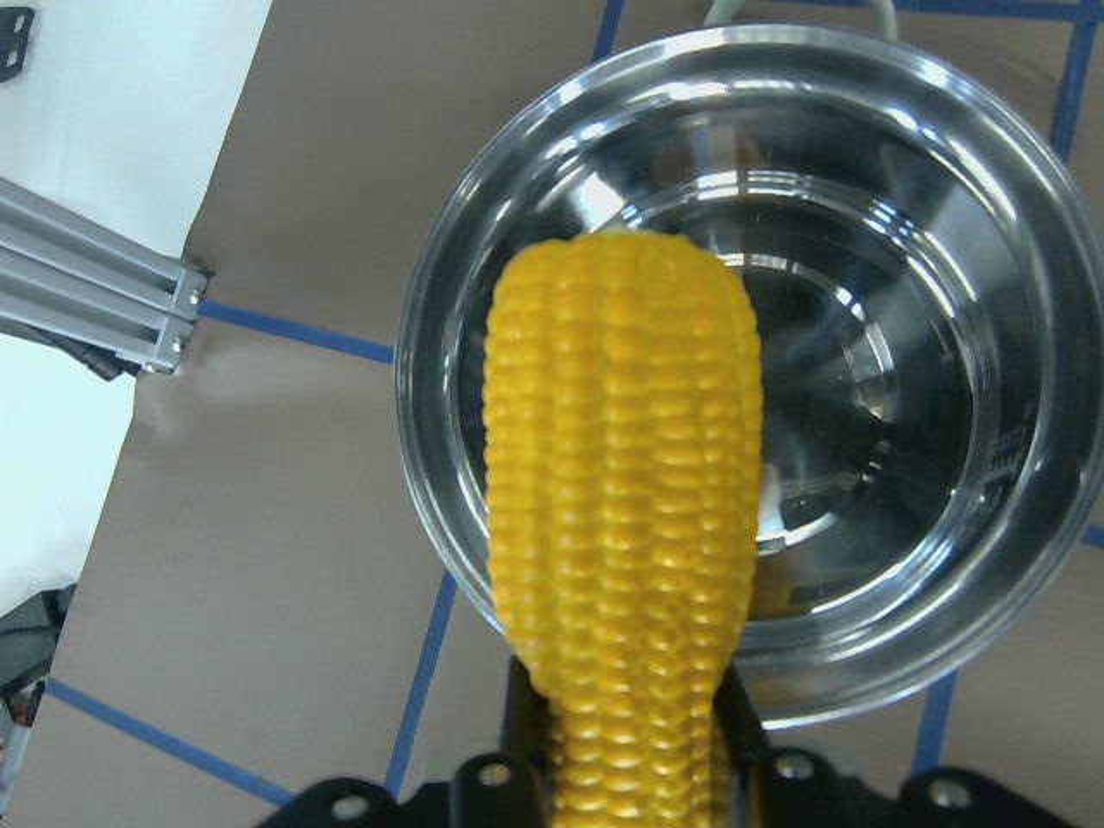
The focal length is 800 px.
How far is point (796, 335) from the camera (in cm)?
34.7
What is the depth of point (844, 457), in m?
0.333
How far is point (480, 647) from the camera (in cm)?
41.1
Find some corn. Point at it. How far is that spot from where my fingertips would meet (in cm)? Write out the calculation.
Where the fingertips would meet: pixel (618, 703), depth ≈ 16.0 cm
Corn: pixel (623, 395), depth ≈ 13.7 cm
Forward = object depth - fingertip depth = 13.7 - 16.0 = -2.3 cm
Right of the fingertips ≈ -0.1 cm
Down from the fingertips ≈ -6.1 cm
Distance = sqrt(forward^2 + right^2 + down^2) = sqrt((-2.3)^2 + (-0.1)^2 + (-6.1)^2) = 6.5 cm
